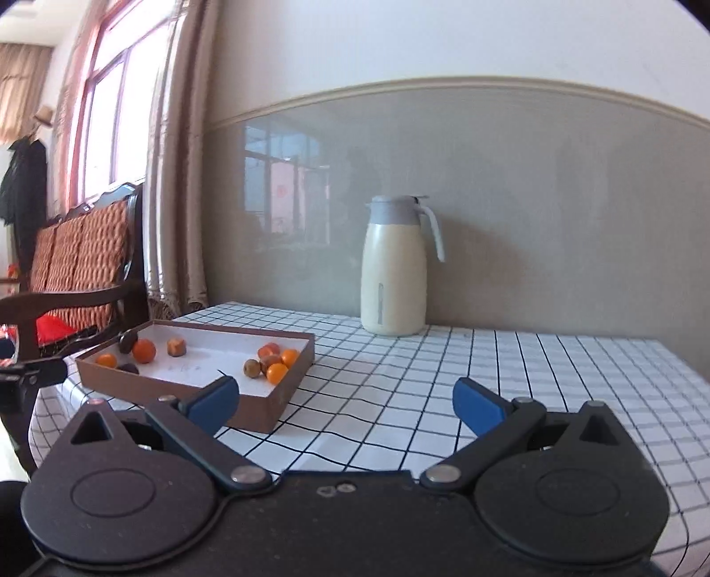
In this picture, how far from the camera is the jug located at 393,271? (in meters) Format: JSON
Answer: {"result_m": 0.624}
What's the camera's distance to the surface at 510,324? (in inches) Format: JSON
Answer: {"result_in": 26.5}
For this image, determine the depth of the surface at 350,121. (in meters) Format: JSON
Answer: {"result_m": 0.731}
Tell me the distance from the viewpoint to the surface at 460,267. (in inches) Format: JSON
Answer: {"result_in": 27.5}
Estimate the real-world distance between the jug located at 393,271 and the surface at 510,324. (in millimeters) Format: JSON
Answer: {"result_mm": 299}
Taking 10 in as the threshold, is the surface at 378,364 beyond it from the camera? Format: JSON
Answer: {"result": true}
